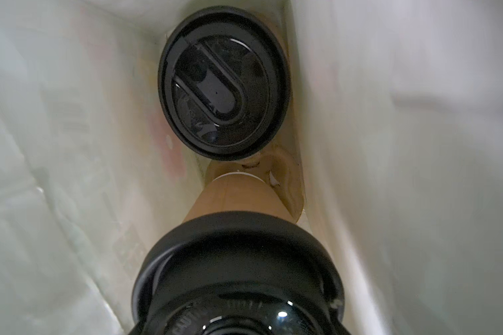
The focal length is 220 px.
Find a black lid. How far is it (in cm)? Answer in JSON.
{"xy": [223, 71], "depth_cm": 13.2}
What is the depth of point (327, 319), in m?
0.07
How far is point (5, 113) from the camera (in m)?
0.08
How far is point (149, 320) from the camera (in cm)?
7.3
